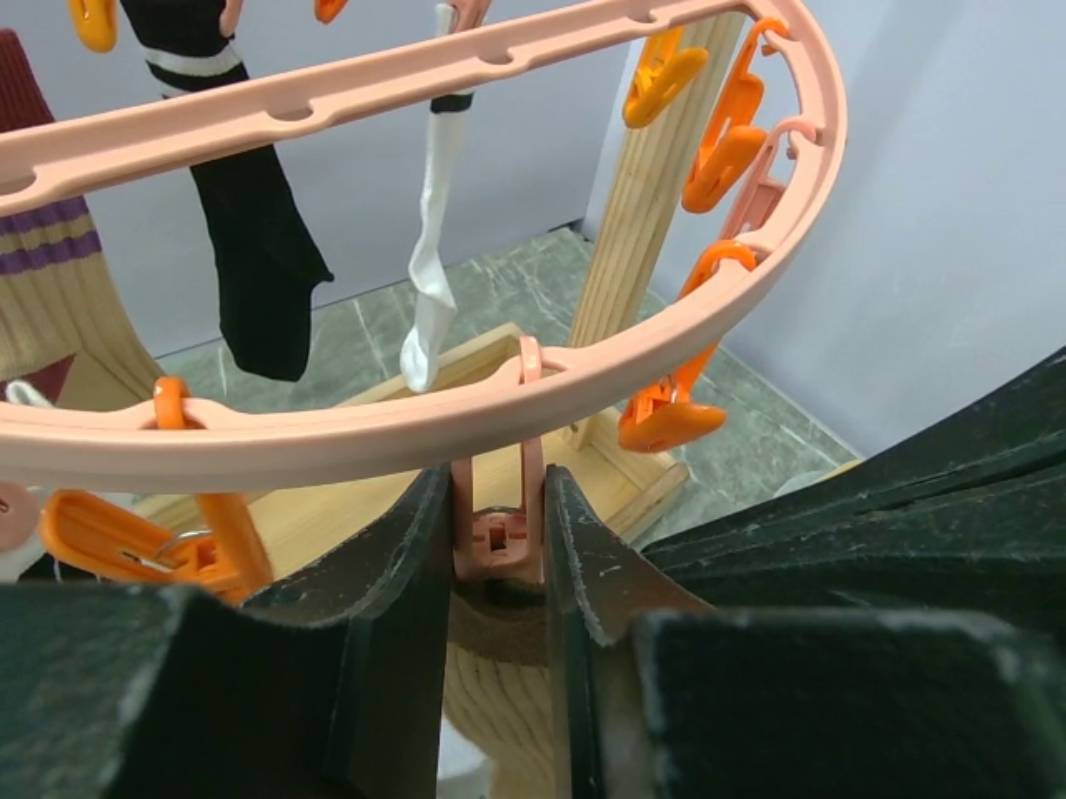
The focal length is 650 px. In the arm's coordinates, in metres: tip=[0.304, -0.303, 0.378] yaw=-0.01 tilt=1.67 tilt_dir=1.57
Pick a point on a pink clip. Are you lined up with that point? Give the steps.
Pink clip: at (497, 540)
Going straight down, the gripper lands at: (504, 480)
Gap right in the picture ≈ 0.000 m
Gap up in the picture ≈ -0.013 m
Picture right, in the arm's axes = (cos(yaw), sin(yaw)) = (cos(-0.01), sin(-0.01)) = (1.000, -0.010)
Picture up, in the arm's axes = (-sin(yaw), cos(yaw)) = (0.010, 1.000)
Move = gap right * picture right + gap up * picture up = 0.000 * (1.000, -0.010) + (-0.013) * (0.010, 1.000) = (0.000, -0.013) m
New position = tip + move = (0.304, -0.303) + (0.000, -0.013) = (0.304, -0.316) m
Distance to move = sqrt(0.000^2 + (-0.013)^2) = 0.013 m
Lined up (within 0.02 m)? 0.013 < 0.02, so yes
